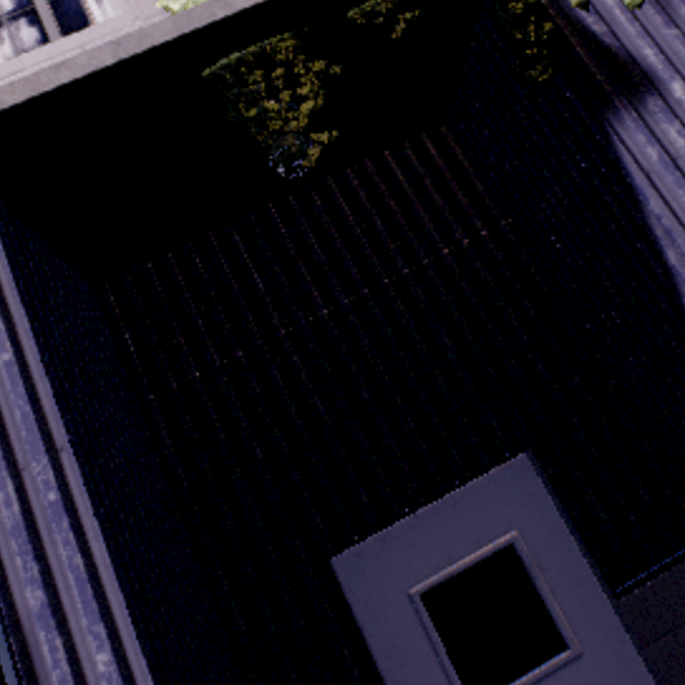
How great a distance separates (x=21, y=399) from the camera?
3.77m

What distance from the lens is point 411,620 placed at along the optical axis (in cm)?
569

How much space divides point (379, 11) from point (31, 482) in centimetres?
283

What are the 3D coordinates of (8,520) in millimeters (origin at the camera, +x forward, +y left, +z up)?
(3671, 1428, -711)

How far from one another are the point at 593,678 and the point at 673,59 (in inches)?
151

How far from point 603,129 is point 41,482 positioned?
3186 millimetres

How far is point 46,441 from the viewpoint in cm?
373

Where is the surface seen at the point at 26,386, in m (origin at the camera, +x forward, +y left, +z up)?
(3.78, 1.44, -0.17)

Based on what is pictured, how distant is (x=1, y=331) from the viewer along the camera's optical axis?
151 inches

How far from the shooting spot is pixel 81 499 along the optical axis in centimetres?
369

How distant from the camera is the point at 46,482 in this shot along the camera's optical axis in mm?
3700

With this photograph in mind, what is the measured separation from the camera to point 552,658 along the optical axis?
567 cm

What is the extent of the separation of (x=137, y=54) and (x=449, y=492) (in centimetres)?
347

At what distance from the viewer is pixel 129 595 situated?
12.2ft

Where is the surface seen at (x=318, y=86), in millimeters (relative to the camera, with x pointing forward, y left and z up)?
(3949, 122, 1319)

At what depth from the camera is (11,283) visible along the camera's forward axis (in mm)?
3871
